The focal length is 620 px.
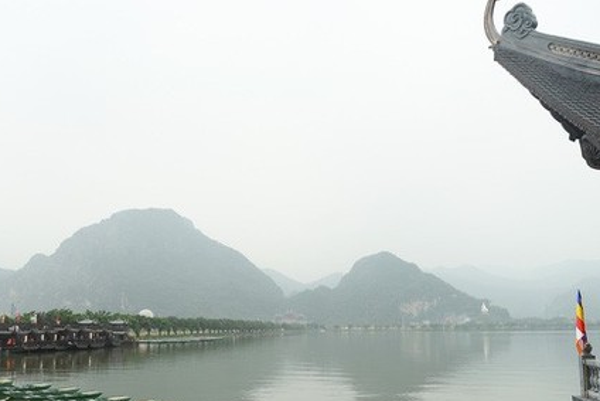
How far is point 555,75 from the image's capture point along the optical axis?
14.1m

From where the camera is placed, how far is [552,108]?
13.1m

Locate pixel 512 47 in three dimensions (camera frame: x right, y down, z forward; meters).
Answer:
(4.81, -3.45, 14.61)

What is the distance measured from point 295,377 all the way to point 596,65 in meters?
48.1

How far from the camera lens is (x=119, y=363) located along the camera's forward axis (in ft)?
232

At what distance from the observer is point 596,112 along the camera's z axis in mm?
12407

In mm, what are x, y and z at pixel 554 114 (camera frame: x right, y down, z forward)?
(5389, -1819, 13683)

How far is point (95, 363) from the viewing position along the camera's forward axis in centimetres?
7058

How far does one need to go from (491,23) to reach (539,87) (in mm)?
2291

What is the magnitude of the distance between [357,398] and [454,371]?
2626cm

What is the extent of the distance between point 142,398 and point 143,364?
3043 centimetres

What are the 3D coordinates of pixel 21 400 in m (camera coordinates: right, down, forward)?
(-16.61, 11.91, 35.65)

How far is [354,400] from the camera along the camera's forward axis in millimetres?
41190

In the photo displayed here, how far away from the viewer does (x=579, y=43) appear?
13.9 m

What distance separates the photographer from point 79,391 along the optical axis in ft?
117

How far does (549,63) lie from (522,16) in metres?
1.41

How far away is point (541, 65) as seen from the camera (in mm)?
14241
